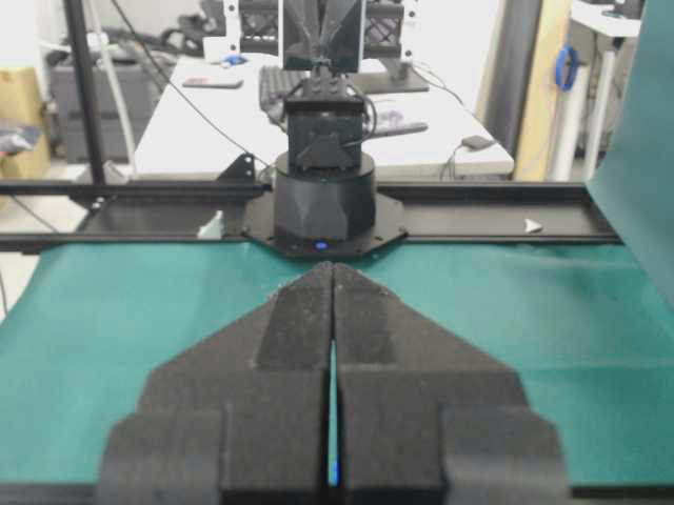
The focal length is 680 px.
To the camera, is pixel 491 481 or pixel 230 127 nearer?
pixel 491 481

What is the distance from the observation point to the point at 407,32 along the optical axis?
2.400ft

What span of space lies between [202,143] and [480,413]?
44.32 inches

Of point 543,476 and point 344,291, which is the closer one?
point 543,476

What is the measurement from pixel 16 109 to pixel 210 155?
239.3 centimetres

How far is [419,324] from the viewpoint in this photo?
11.3 centimetres

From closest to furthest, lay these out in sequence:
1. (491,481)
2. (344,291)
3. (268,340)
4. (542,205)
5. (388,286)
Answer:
(491,481), (268,340), (344,291), (388,286), (542,205)

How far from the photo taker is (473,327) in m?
0.672

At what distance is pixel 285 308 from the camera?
0.394ft

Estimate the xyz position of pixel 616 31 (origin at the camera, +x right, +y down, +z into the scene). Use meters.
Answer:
(0.792, -0.647, 1.907)

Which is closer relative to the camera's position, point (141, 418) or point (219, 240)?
point (141, 418)

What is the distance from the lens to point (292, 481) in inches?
3.13

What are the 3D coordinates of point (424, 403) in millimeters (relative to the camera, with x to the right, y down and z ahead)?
(12, 18, 86)

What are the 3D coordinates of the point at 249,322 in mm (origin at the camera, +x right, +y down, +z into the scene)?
(-14, 10, 114)

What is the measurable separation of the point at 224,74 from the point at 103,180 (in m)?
0.678

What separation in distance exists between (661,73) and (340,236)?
37.0cm

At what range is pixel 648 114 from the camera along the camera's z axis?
0.681 metres

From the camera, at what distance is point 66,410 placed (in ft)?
1.848

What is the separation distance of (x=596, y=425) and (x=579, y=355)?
0.314ft

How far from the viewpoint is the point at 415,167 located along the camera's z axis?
1095 mm

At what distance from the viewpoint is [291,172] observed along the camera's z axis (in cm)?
78.5

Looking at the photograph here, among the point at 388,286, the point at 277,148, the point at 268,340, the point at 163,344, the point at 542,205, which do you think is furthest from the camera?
the point at 277,148

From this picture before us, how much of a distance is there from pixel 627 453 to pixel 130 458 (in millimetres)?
523
